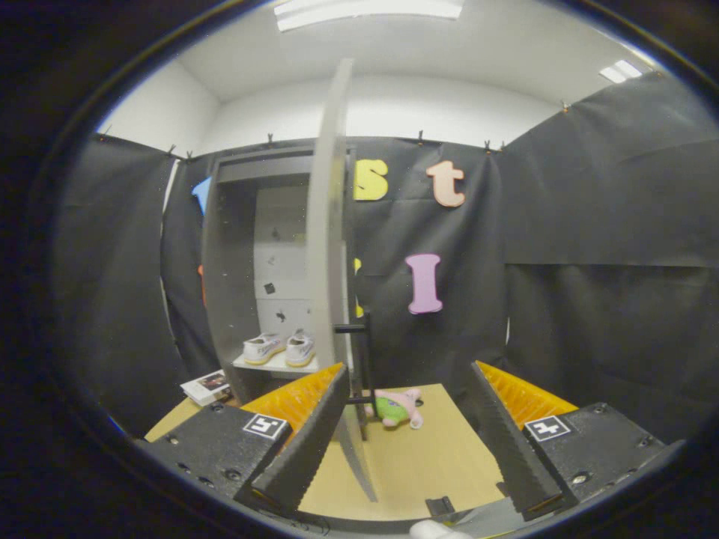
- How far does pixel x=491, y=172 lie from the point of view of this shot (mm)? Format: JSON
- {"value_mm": 1026}
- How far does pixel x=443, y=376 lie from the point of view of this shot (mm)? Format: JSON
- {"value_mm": 1032}
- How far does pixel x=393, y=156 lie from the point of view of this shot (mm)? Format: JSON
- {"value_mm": 1061}
